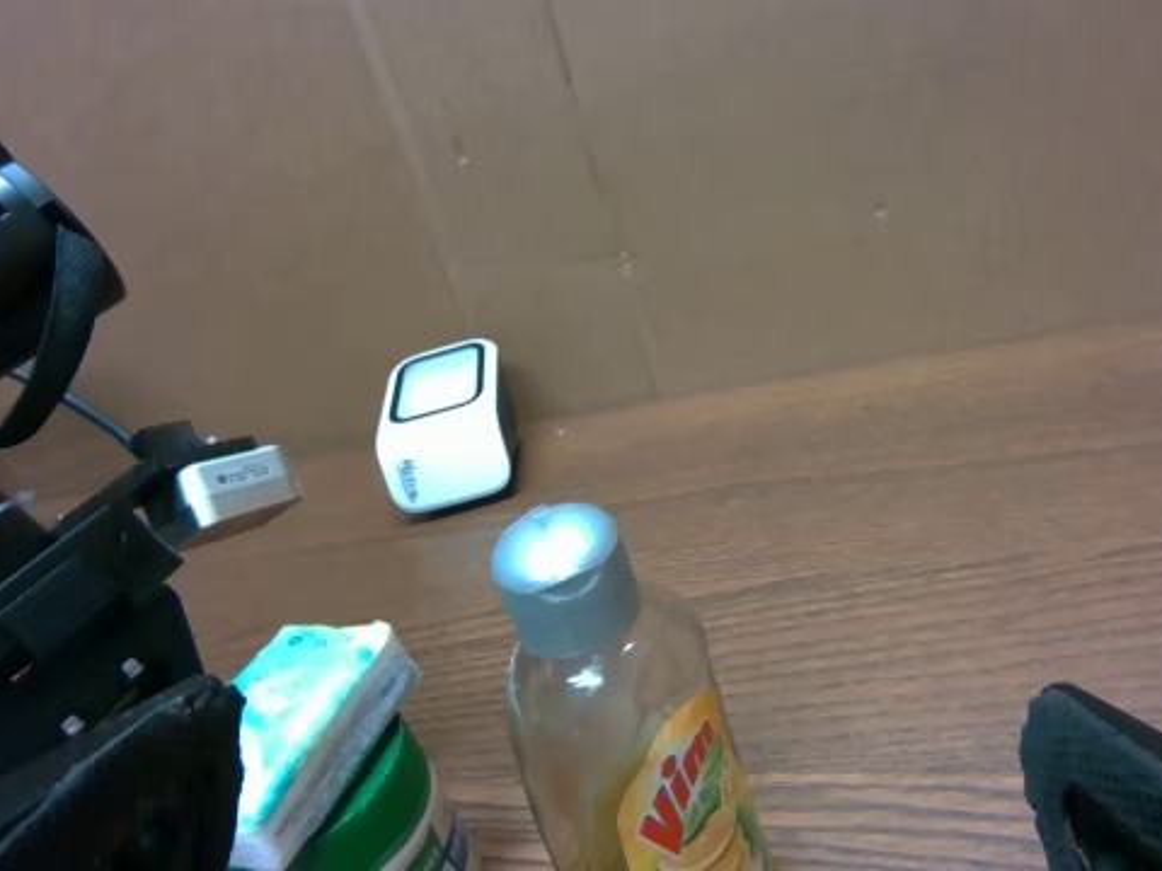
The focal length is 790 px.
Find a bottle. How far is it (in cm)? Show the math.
Position in the image: (620, 736)
Edges: (512, 730), (709, 671)
Size in the image = sqrt((709 - 512)**2 + (730 - 671)**2) = 206 px
Actual size ~ 5.2 cm
Depth = focal length * actual size / size in the image = 790 * 5.2 / 206 = 19.9 cm
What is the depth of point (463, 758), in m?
0.35
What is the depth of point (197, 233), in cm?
67.3
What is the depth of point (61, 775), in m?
0.07
